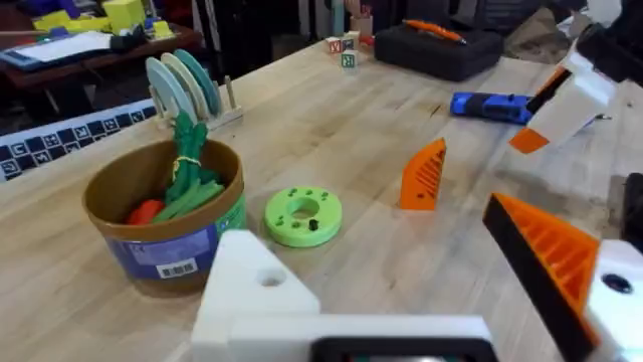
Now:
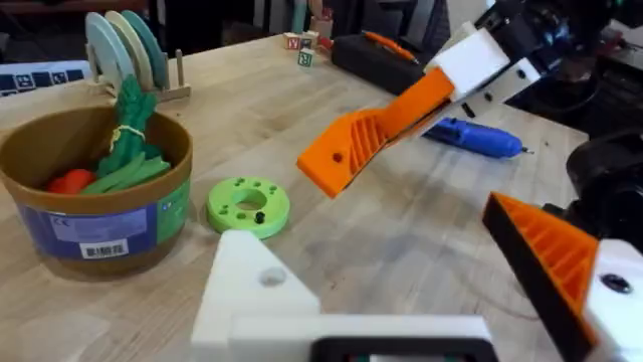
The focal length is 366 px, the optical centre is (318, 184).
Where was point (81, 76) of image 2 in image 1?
[154, 112]
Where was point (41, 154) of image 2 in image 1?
[120, 191]
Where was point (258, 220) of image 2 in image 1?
[312, 227]
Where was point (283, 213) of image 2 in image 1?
[336, 218]
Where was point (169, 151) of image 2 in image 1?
[224, 172]
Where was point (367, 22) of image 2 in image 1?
[411, 8]
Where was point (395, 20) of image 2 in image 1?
[442, 1]
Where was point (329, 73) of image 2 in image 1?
[373, 71]
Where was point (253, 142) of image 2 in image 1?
[304, 151]
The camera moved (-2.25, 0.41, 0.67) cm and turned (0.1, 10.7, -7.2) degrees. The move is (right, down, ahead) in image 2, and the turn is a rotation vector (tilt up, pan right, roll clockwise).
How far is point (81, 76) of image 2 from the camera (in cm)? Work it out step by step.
Match in image 1: (154, 112)
Lens distortion: small
Without the rotation = (154, 112) rotated by (-0.1, -10.7, 7.2) degrees = (76, 78)
Disparity in x = 76 - 81 = -5 px, too small to triangulate
Depth ≈ 137.7 cm
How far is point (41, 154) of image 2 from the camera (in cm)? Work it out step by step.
Match in image 1: (120, 191)
Lens distortion: small
Without the rotation = (120, 191) rotated by (-0.1, -10.7, 7.2) degrees = (21, 160)
Disparity in x = 21 - 41 = -20 px
Pixels from centre = 21 - 318 = -297 px
Depth = (focal length * move right - pixels from centre * move ahead) / disparity = (366 * (-2.25) - (-297) * 0.67) / (-20) = (-823.5 - (-198.99)) / (-20) = -624.51 / (-20) = 31.2 cm
